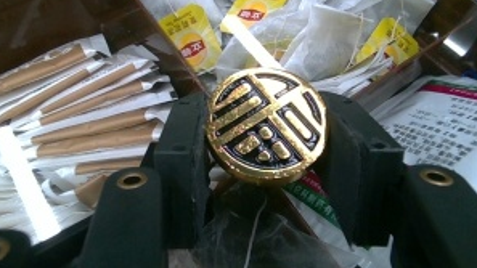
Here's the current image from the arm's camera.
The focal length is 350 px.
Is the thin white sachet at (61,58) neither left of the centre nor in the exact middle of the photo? no
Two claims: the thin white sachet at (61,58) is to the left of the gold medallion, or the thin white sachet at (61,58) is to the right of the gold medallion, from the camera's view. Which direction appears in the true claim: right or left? left
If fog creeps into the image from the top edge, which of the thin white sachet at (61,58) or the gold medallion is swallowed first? the thin white sachet
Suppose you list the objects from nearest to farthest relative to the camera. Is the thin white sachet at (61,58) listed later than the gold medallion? yes
